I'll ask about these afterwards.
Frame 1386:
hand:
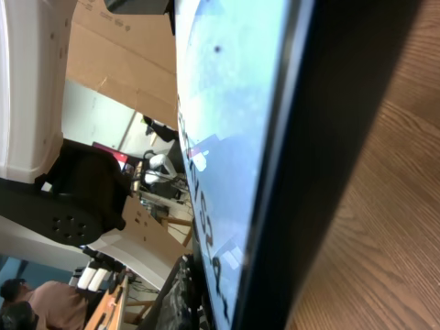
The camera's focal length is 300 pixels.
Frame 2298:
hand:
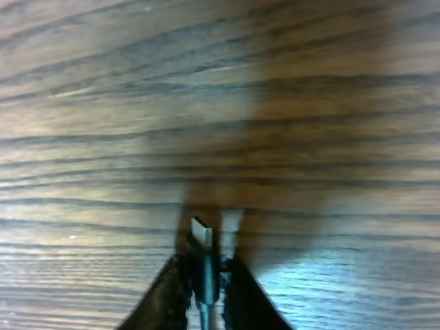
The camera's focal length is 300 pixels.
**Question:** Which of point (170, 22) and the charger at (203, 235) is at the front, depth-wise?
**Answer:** Point (170, 22), I think.

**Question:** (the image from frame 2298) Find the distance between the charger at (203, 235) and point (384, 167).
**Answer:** Close to 0.052 meters.

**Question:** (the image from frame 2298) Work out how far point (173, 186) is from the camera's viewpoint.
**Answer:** That's 0.086 meters.

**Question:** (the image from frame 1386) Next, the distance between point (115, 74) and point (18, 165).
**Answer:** My estimate is 0.683 meters.

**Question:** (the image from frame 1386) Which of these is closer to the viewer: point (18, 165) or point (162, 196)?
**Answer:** Point (18, 165) is closest.

